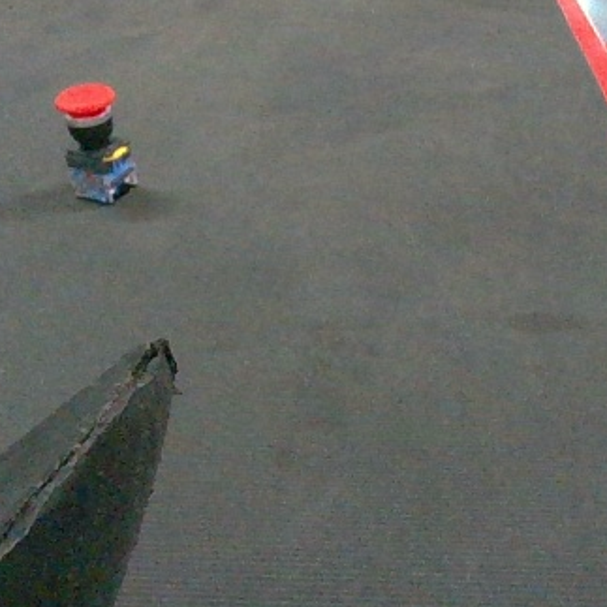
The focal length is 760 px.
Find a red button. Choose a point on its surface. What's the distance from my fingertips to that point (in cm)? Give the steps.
Where the fingertips would meet: pixel (470, 365), depth ≈ 10.1 cm
Red button: pixel (83, 100), depth ≈ 50.7 cm
Forward = object depth - fingertip depth = 50.7 - 10.1 = 40.6 cm
Right of the fingertips ≈ -22.4 cm
Down from the fingertips ≈ -8.6 cm
Distance = sqrt(forward^2 + right^2 + down^2) = sqrt(40.6^2 + (-22.4)^2 + (-8.6)^2) = 47.2 cm
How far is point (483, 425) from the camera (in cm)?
37.2
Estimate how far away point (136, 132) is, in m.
0.641
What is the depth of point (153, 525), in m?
0.324
